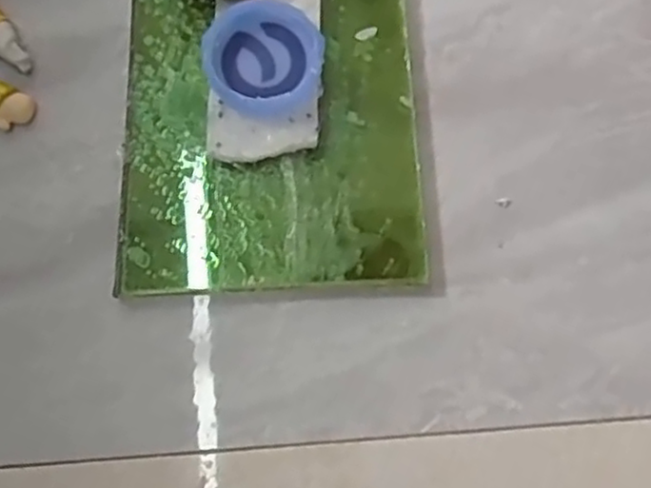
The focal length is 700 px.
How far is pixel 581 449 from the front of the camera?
151mm

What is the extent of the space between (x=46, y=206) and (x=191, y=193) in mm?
35

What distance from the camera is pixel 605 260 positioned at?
0.160 m

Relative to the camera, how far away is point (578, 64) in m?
0.169

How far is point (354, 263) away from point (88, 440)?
7.0 cm

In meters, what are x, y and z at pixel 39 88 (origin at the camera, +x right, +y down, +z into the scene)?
(-0.069, -0.037, 0.165)

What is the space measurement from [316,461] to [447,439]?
2.9 centimetres

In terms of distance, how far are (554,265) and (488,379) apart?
3.0cm

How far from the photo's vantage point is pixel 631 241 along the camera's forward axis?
0.161 metres

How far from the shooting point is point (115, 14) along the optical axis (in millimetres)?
169

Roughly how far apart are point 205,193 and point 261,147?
0.054ft

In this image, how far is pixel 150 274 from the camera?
15.2cm

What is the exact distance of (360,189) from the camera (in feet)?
0.518

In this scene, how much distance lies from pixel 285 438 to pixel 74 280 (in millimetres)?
59

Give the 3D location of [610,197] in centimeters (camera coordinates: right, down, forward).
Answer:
(6.6, -1.1, 16.2)

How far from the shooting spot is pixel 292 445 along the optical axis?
0.150 m

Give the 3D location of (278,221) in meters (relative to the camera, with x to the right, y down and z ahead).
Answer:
(-0.011, -0.005, 0.157)

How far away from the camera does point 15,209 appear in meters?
0.159
